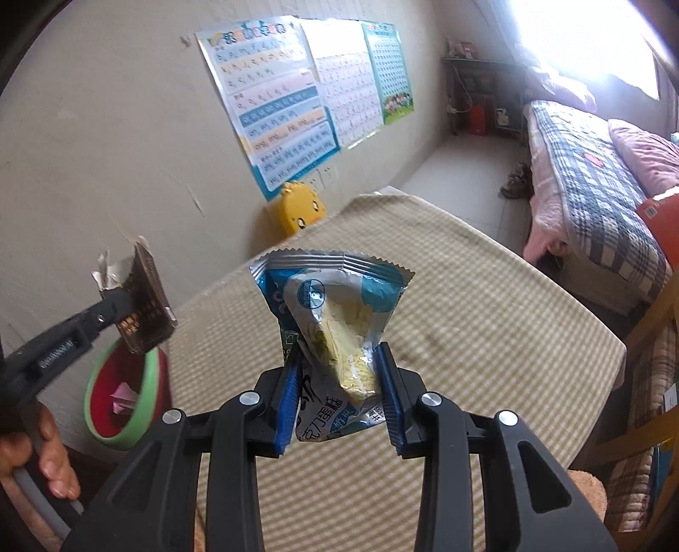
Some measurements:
For pixel <158, 312> and pixel <515, 386>, which is farther from the camera? -> pixel <515, 386>
is pixel <259, 125> further away than 2000 millimeters from cam -> no
For pixel <524, 258> and pixel <256, 368>, how much farther from the camera is the first? -> 99 millimeters
How distant is pixel <259, 125> from pixel <256, 368>? -> 666 millimeters
Please tell me the depth of pixel <252, 437> as seen from the camera. -> 62 millimeters
Tell me the distance from the viewpoint to pixel <334, 375>. -> 91 millimeters
